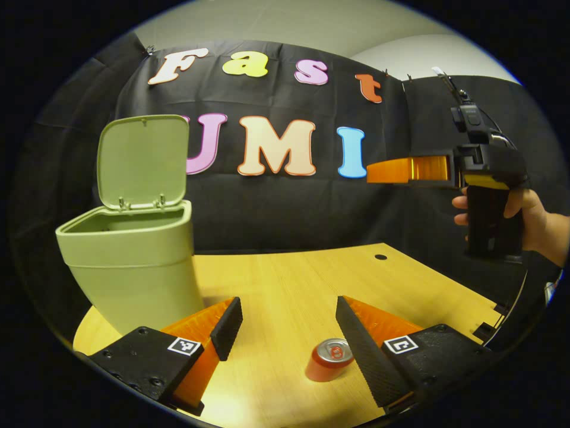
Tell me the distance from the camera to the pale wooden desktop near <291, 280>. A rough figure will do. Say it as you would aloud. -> fifty-one centimetres
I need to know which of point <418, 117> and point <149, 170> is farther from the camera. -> point <418, 117>
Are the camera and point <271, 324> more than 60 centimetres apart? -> no
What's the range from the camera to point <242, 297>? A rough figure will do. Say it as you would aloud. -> forty-one centimetres
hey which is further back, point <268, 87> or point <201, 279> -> point <268, 87>
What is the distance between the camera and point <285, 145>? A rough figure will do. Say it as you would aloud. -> seventy-three centimetres
